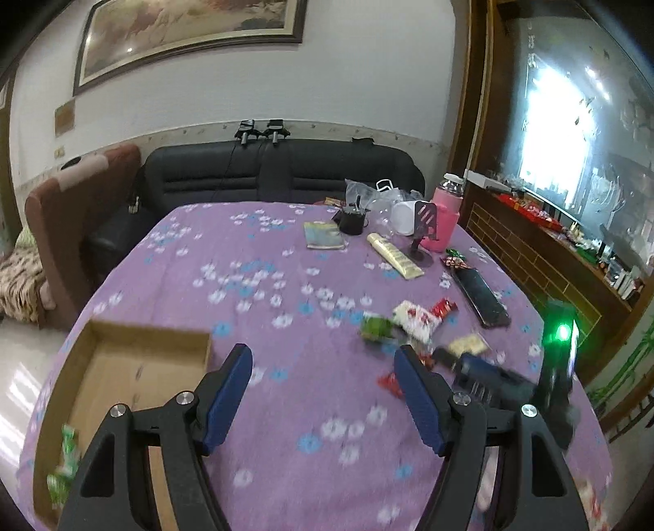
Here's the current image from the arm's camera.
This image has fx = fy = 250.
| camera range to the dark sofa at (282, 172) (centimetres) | 131 |
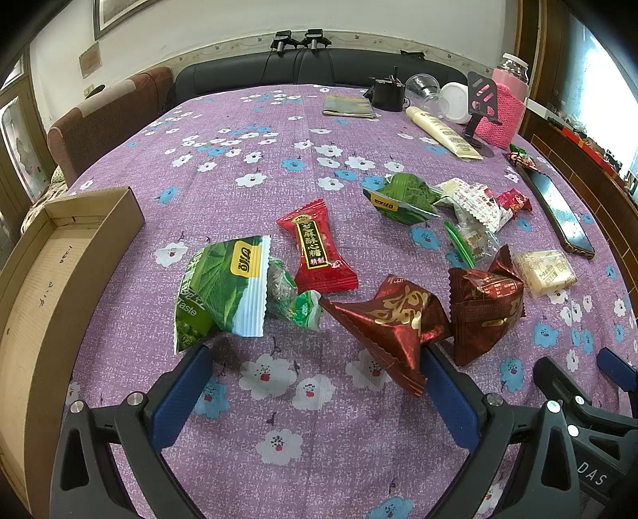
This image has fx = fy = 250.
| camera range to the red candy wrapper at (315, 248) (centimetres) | 13 |
